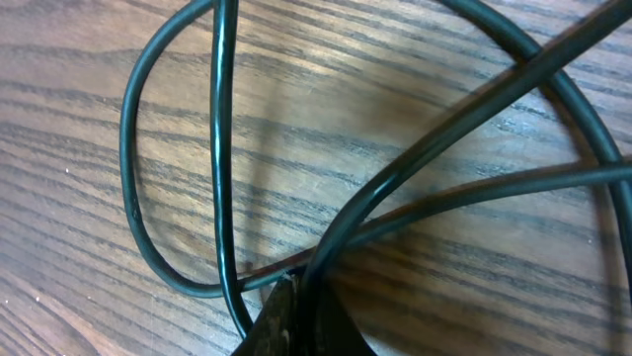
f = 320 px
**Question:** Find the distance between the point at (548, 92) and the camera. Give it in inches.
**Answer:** roughly 3 in

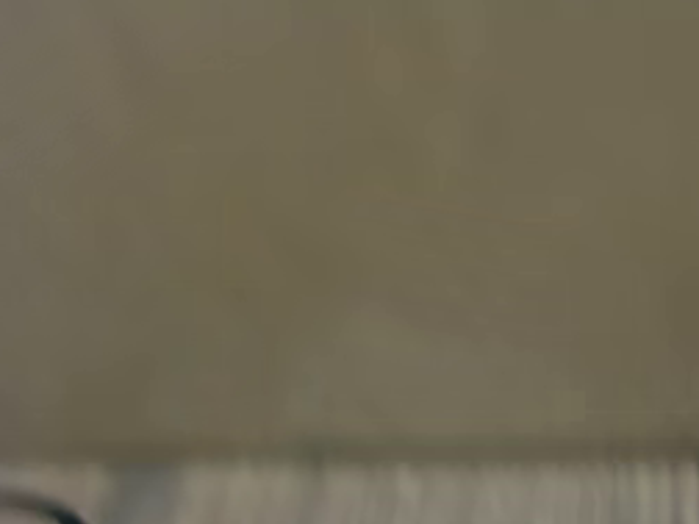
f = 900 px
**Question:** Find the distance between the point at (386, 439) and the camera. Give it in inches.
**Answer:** roughly 10 in

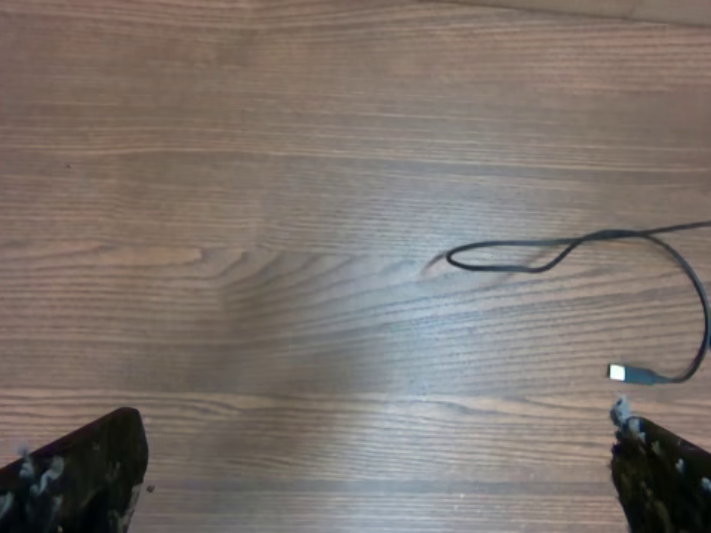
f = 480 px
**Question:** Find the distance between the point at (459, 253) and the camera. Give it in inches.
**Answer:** roughly 17 in

